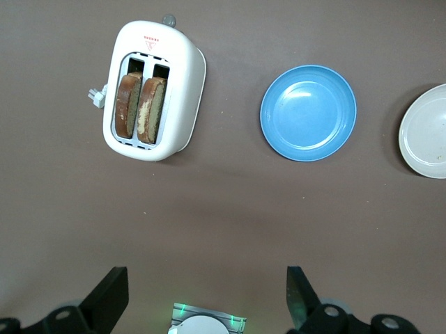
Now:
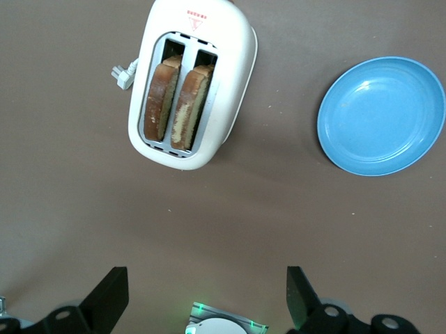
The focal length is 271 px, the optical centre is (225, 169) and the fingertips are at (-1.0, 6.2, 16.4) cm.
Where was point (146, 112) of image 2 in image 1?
[116, 111]
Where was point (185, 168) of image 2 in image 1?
[152, 158]
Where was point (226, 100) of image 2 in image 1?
[179, 100]
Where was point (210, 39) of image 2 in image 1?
[163, 55]
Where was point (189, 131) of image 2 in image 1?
[152, 126]
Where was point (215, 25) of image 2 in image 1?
[166, 45]
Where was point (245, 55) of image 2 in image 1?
[191, 65]
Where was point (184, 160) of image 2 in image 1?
[150, 151]
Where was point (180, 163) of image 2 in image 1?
[147, 155]
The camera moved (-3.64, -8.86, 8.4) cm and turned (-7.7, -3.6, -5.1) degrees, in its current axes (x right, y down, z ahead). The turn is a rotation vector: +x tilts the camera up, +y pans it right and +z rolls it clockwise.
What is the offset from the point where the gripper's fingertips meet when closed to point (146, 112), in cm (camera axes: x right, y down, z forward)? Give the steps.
In image 1: (116, 111)
Lens distortion: small
With the camera's turn undone = (116, 111) rotated by (7.7, 3.6, 5.1) degrees = (139, 64)
Parallax in y = 64 − 112 = -48 px
Pixels from centre = 64 − 169 = -105 px
Depth = (focal length × move down − pixels from centre × move ahead) ÷ parallax = (271 × (-8.86) − (-105) × 8.4) ÷ (-48) = (-2401.06 − (-882)) ÷ (-48) = -1519.06 ÷ (-48) = 31.6 cm
Right of the camera = (x − centre x) × depth ÷ focal length = (146 − 225) × 31.6 ÷ 271 = -9.2 cm
Down from the camera = (y − centre y) × depth ÷ focal length = (112 − 169) × 31.6 ÷ 271 = -6.6 cm
From the fingertips = (right, down, depth) − fingertips = (-9.2, -6.6, 31.6) − (-1.0, 6.2, 16.4) = (-8.2, -12.8, 15.2) cm
Would closing now pinch that exact spot? no
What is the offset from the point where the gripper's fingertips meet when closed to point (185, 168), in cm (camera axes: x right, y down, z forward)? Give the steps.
In image 1: (152, 158)
Lens distortion: small
With the camera's turn undone = (152, 158) rotated by (7.7, 3.6, 5.1) degrees = (172, 116)
Parallax in y = 116 − 168 = -52 px
Pixels from centre = 116 − 169 = -53 px
Depth = (focal length × move down − pixels from centre × move ahead) ÷ parallax = (271 × (-8.86) − (-53) × 8.4) ÷ (-52) = (-2401.06 − (-445.2)) ÷ (-52) = -1955.86 ÷ (-52) = 37.6 cm
Right of the camera ≈ -5.5 cm
Down from the camera ≈ -0.3 cm
From the fingertips = (right, down, depth) − fingertips = (-5.5, -0.3, 37.6) − (-1.0, 6.2, 16.4) = (-4.5, -6.5, 21.2) cm
Would closing now pinch that exact spot? no
